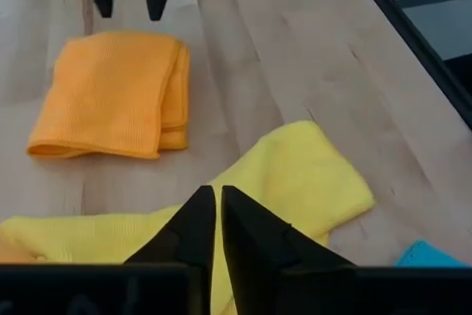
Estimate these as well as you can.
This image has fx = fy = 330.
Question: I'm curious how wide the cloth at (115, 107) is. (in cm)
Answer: 12.6 cm

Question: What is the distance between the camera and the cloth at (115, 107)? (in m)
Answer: 0.284 m

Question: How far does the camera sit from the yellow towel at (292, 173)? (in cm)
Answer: 25.5 cm

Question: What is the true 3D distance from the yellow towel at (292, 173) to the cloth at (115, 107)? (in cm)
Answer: 15.8 cm

